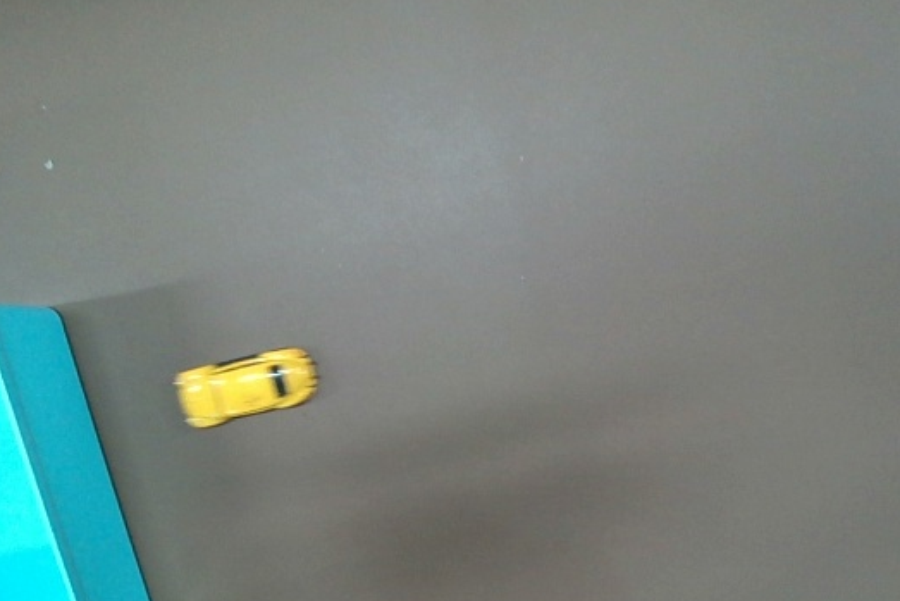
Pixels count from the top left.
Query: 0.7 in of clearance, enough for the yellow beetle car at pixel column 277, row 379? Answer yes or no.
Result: No
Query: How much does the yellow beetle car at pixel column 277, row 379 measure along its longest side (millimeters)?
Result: I make the yellow beetle car at pixel column 277, row 379 about 113 mm.
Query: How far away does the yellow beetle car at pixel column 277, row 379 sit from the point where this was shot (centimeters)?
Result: Around 53.9 cm.
